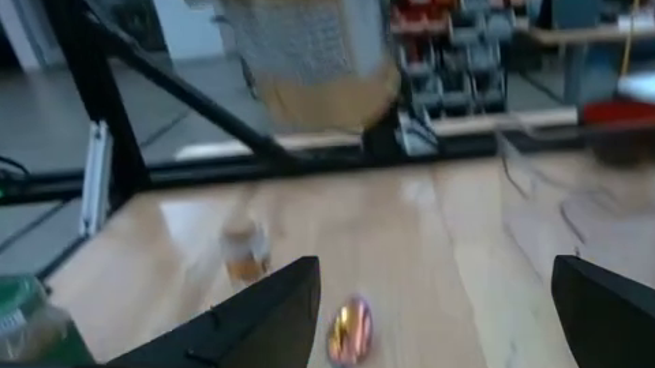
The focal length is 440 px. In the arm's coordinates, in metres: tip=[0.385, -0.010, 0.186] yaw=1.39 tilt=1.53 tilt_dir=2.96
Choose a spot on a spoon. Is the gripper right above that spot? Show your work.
Spoon: pixel (347, 331)
Where the gripper would land: below the picture
Offset right in the picture ~ -0.060 m
Offset up in the picture ~ 0.168 m
Picture right, in the arm's axes = (cos(yaw), sin(yaw)) = (cos(1.39), sin(1.39)) = (0.180, 0.984)
Picture up, in the arm's axes = (-sin(yaw), cos(yaw)) = (-0.984, 0.180)
Move = offset right * picture right + offset up * picture up = -0.060 * (0.180, 0.984) + 0.168 * (-0.984, 0.180) = (-0.176, -0.029) m
Goal = tip + move = (0.385, -0.010) + (-0.176, -0.029) = (0.209, -0.039) m
Distance to move = sqrt((-0.176)**2 + (-0.029)**2) = 0.178 m
Lined up (within 0.02 m)? 0.178 >= 0.02, so no
